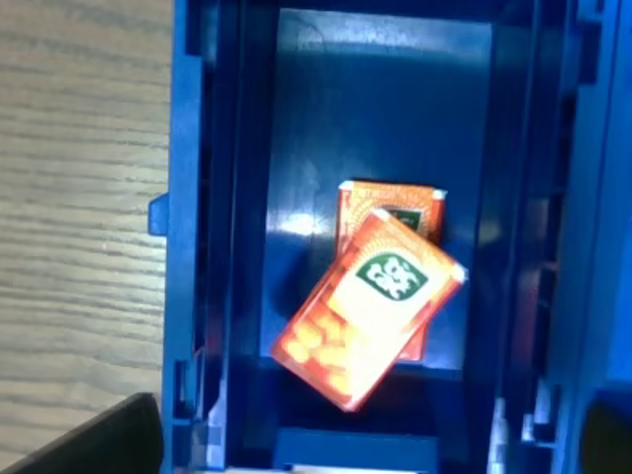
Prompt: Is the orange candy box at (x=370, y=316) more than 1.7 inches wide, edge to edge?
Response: Nope

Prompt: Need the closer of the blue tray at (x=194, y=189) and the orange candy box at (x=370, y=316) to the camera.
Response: blue tray

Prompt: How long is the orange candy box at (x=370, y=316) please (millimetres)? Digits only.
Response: 55

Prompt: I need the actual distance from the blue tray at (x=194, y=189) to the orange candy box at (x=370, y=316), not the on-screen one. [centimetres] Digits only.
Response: 6.8

